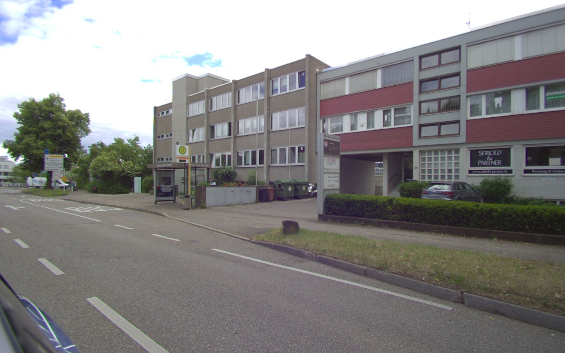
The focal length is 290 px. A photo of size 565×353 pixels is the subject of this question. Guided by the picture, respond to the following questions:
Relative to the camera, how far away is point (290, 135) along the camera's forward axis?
86.4ft

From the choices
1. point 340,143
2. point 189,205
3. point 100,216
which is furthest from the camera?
point 189,205

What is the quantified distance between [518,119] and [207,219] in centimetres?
1763

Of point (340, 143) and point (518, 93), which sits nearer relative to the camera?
point (340, 143)

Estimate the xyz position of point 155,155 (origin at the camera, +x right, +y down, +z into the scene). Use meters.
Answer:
(-18.01, -2.86, 43.02)

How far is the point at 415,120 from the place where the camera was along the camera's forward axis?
2001 cm

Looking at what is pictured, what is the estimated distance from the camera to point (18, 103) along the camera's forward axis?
45259mm

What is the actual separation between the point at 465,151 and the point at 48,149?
154ft

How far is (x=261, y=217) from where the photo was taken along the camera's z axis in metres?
11.1

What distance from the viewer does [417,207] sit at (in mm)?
8901

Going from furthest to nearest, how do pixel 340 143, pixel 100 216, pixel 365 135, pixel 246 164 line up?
pixel 246 164
pixel 365 135
pixel 100 216
pixel 340 143

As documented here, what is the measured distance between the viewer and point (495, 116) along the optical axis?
17156 millimetres

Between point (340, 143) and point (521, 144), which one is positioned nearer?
point (340, 143)

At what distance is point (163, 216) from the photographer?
491 inches

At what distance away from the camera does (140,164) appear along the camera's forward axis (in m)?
41.1

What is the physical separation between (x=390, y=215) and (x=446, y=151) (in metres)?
12.6

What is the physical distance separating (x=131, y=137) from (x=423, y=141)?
1542 inches

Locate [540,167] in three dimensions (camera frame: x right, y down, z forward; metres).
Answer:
(14.41, -0.43, 16.10)

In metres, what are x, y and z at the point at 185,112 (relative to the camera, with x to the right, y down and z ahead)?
(-11.89, -7.86, 37.60)

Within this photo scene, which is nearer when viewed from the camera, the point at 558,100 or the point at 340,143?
the point at 340,143

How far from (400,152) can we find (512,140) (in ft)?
27.0

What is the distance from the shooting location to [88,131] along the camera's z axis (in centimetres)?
4985

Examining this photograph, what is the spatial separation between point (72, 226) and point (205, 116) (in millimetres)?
26423
